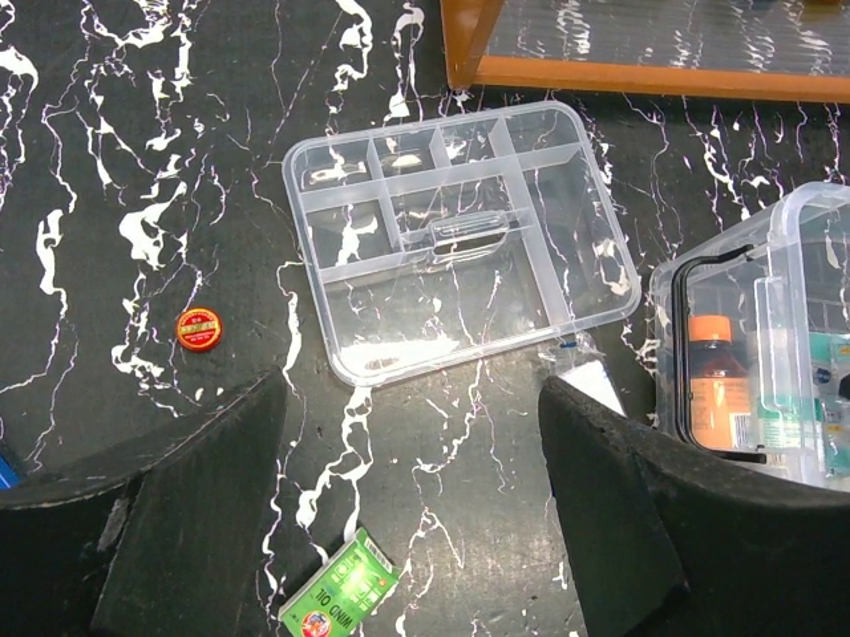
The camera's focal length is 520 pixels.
Query: Suppose a grasp at the current spot misses the orange cap at (709, 325). Seen from the camera, which side of the empty grasp is the orange cap at (709, 325) on, right or left?
Result: Right.
Query: Turn the photo upside down with a half-turn. Is the orange cap at (709, 325) then to the right or left of the green label at (338, 597)?
Result: Left.
Query: If the photo is trimmed a little at a time from the top, which of the green label at (338, 597) or the orange cap at (709, 325) gets cut off first?
Result: The orange cap.
Query: Using top-left origin pixel coordinates, which of the orange cap at (709, 325) or the green label at (338, 597) has the minimum vertical coordinate?
Result: The orange cap.
